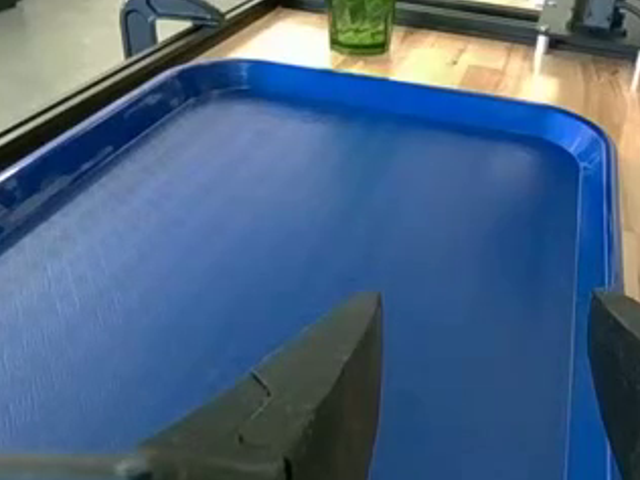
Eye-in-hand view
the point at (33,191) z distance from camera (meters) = 0.42
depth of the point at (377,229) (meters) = 0.40
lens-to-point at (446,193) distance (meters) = 0.44
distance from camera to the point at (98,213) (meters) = 0.42
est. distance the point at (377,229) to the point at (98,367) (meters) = 0.17
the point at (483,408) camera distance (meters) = 0.29
